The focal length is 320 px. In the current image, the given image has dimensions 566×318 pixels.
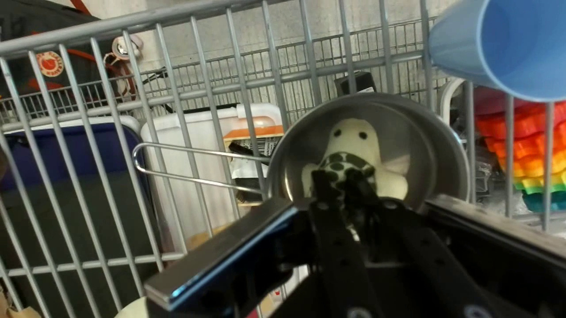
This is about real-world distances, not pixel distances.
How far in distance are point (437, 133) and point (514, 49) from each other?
0.051m

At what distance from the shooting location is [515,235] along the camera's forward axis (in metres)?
0.106

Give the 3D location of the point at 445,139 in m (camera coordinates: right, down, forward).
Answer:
(0.077, -0.010, 0.154)

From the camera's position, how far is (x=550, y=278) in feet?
0.293

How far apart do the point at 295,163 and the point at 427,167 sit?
7.2 cm

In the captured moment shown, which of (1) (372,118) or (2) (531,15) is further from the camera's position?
(1) (372,118)

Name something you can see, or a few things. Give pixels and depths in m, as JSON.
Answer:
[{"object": "animal plush toy", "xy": [353, 137], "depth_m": 0.176}, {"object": "light blue cup", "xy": [522, 49], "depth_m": 0.147}, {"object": "round silvery pot", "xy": [442, 133], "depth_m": 0.151}]

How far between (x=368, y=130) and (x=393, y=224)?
0.078 meters

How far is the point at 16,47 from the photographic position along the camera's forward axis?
191 millimetres

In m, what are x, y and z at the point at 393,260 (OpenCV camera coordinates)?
(0.034, 0.031, 0.101)

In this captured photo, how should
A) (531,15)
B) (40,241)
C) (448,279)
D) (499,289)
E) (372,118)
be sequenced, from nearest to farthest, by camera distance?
(448,279), (499,289), (531,15), (372,118), (40,241)

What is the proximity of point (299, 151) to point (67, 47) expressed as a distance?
0.154 metres

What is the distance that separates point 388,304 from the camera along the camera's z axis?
8.1cm

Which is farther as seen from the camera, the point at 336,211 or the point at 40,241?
the point at 40,241

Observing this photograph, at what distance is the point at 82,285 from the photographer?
0.235 m

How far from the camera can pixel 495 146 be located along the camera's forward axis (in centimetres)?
57.0

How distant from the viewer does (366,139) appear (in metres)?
0.175

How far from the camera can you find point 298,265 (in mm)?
125
